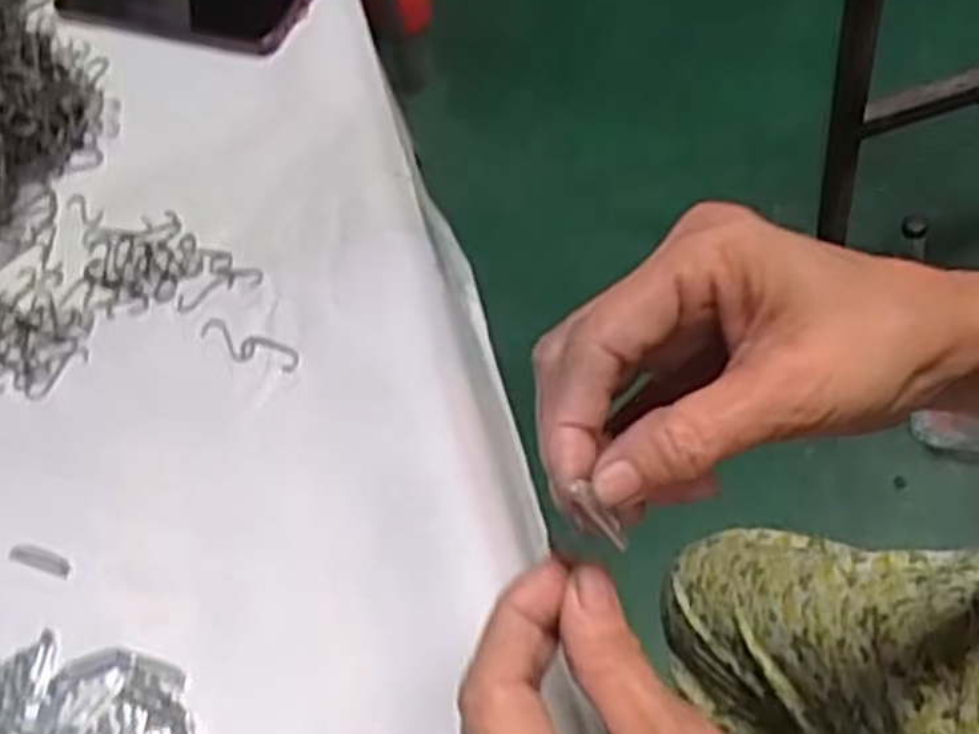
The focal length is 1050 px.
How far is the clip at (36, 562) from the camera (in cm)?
48.5
